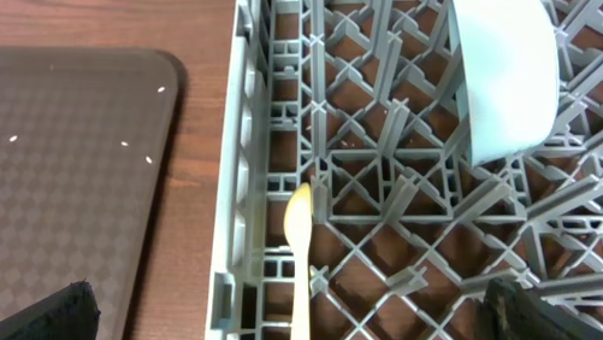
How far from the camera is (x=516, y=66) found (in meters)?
0.221

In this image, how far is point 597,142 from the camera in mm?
297

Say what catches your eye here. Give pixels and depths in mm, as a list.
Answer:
- pale yellow spoon (297, 257): 280 mm
- small pale blue cup (502, 71): 221 mm

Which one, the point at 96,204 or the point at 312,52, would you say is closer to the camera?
the point at 312,52

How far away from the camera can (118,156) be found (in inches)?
13.68

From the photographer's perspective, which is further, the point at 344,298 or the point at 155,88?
the point at 155,88

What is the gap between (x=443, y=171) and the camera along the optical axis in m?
0.308

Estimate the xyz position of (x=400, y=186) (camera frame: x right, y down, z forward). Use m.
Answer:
(0.059, 0.010, 0.238)

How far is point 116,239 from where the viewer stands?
318mm

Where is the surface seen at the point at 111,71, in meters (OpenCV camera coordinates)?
(-0.191, -0.099, 0.383)

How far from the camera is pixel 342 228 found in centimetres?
30.7

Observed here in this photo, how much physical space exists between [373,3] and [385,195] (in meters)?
0.186

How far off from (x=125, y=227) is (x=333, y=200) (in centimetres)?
17.6

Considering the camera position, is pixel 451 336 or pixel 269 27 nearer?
pixel 451 336

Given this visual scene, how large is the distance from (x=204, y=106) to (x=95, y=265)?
16.7 cm

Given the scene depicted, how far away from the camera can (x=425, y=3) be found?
1.209 ft

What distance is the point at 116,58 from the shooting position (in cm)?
38.5

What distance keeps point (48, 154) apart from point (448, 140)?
0.352 metres
